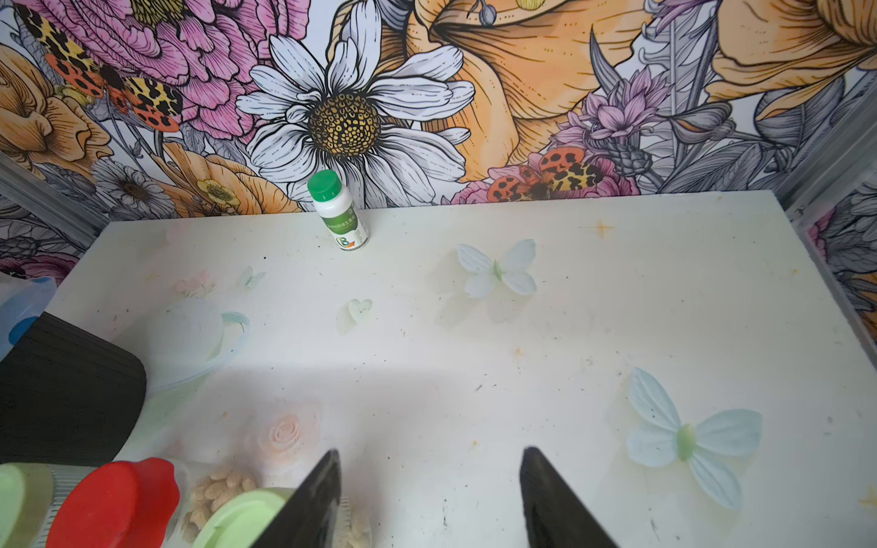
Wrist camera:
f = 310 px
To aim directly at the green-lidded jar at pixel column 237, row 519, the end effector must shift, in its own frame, down.
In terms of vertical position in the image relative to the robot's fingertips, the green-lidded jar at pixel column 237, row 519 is further down.
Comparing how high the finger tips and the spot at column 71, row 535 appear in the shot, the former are higher.
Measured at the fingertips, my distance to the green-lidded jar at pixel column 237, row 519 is 6.8in.
